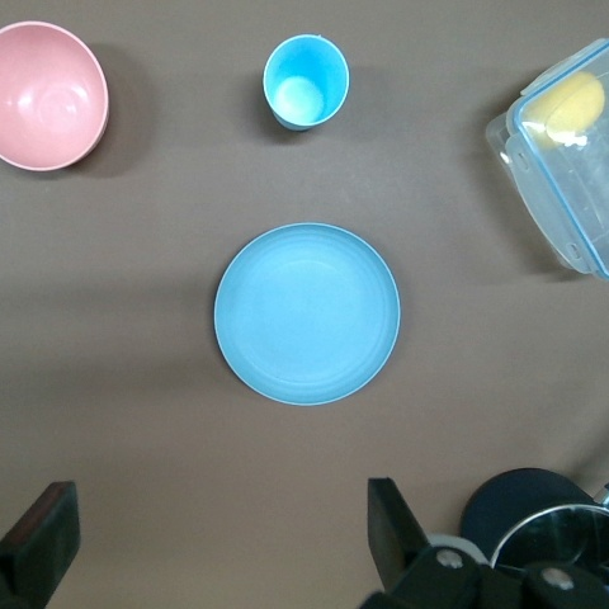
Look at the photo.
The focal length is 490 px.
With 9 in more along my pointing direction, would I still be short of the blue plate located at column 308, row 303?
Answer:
Yes.
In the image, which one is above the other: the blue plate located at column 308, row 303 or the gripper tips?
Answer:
The blue plate located at column 308, row 303.
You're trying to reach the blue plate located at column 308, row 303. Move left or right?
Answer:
right
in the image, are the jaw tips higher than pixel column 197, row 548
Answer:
Yes.
